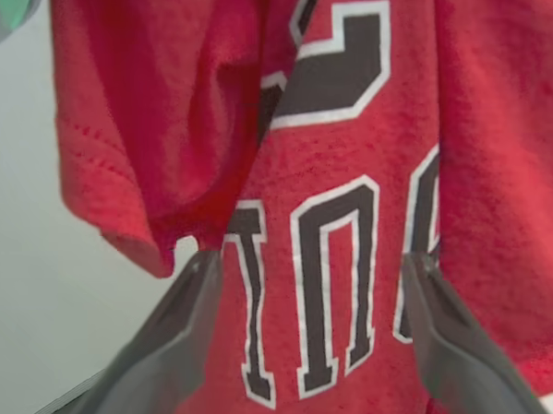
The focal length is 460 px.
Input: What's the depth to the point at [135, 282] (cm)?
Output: About 62.7 centimetres from the camera.
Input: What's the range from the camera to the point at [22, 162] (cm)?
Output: Depth: 47.6 centimetres.
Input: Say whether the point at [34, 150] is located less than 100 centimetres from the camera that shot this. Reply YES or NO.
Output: YES
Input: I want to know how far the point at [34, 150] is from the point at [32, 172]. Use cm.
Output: Approximately 2.4 centimetres.
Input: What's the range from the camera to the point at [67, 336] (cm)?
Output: The depth is 57.7 centimetres.
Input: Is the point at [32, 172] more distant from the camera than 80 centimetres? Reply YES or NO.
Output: NO
